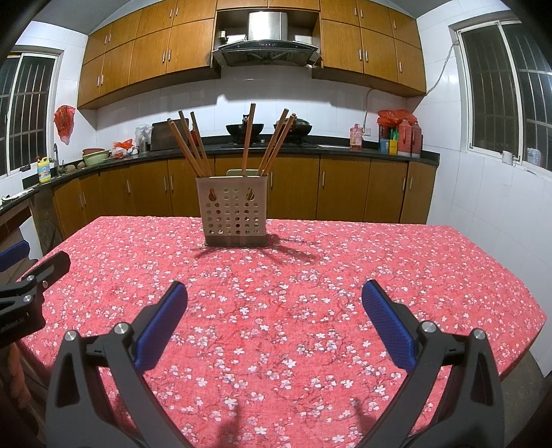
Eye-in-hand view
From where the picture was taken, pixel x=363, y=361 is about 0.187 m away.
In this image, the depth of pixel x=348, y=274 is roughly 0.341 m.
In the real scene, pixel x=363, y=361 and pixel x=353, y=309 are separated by 0.087 m, point to point.
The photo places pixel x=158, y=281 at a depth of 0.307 m.
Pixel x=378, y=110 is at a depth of 1.823 m.
